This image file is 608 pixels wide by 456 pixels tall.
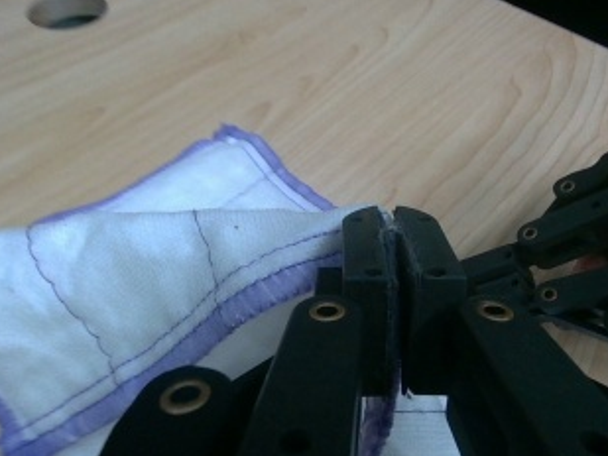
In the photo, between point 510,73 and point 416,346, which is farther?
point 510,73

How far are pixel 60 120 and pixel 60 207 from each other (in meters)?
0.062

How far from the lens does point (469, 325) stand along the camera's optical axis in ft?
0.218

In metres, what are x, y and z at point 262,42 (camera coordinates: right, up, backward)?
(-0.027, 0.125, -0.292)

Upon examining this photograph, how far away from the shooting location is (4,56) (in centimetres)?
27.9

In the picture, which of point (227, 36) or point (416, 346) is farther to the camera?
point (227, 36)

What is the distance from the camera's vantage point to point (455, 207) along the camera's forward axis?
21.2 cm

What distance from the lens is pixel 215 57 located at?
281mm

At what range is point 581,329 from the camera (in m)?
0.130

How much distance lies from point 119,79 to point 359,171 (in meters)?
0.157

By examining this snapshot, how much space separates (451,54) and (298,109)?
0.123 meters

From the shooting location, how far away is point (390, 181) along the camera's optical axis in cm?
22.2

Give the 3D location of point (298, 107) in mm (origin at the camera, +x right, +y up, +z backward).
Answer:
(-3, 72, -255)

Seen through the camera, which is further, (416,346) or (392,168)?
(392,168)

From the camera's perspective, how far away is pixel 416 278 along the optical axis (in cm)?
7.8

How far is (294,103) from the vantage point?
0.257 metres

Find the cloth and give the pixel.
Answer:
(126, 280)
